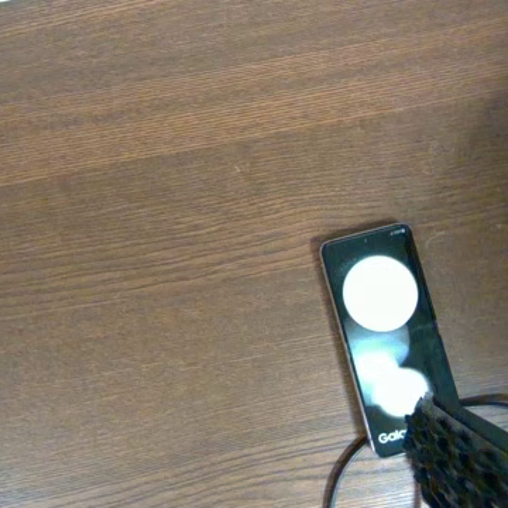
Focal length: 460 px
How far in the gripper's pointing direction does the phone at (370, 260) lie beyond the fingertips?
Approx. 238 mm

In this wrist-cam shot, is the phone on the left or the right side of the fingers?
Right

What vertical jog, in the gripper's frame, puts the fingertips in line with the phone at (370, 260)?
Down 83 mm

